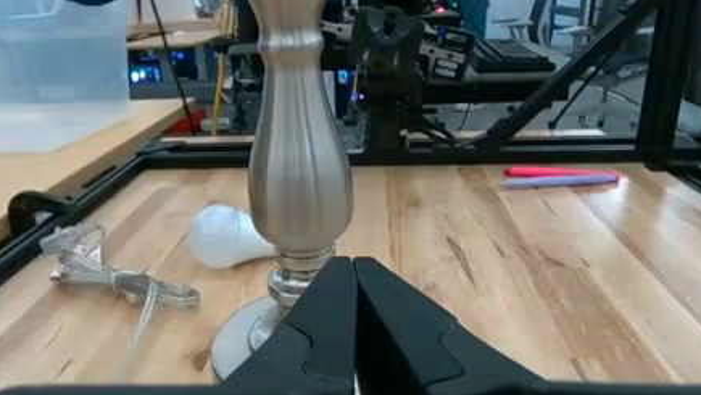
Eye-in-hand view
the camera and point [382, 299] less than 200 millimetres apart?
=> Yes.
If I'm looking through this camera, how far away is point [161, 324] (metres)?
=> 0.41
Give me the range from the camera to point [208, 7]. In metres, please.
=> 2.72
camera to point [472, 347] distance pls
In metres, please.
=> 0.07
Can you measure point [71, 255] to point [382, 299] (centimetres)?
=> 46
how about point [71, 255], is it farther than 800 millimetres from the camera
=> No.
